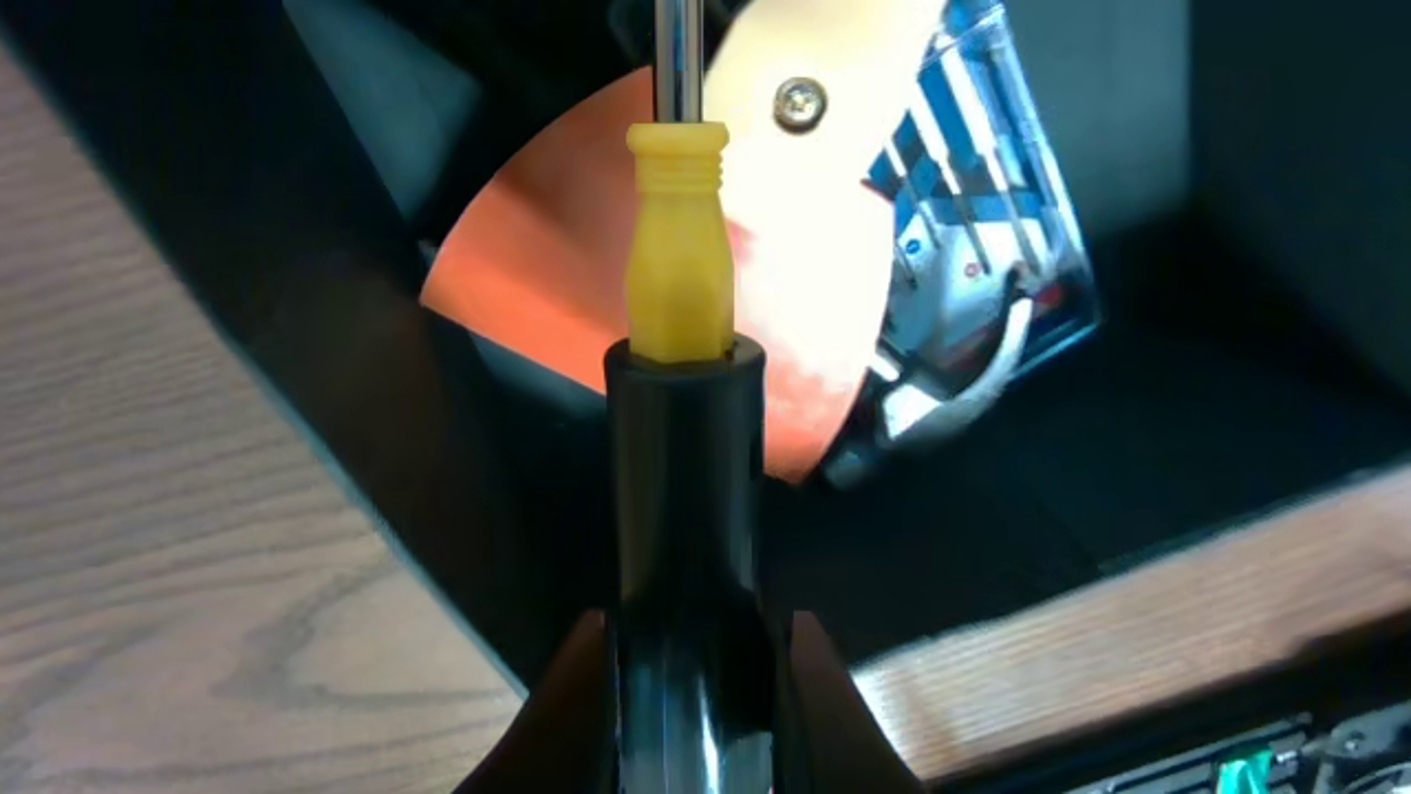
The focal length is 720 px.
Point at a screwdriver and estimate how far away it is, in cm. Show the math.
Location: (684, 367)
Opposite edges: (608, 399), (762, 394)
Size in the image = sqrt((762 - 608)**2 + (399 - 394)**2) = 154 px
Real size ~ 1.7 cm
Distance = focal length * real size / size in the image = 720 * 1.7 / 154 = 7.9 cm
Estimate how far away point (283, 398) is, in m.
0.102
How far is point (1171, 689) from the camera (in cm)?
31.0
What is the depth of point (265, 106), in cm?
12.3
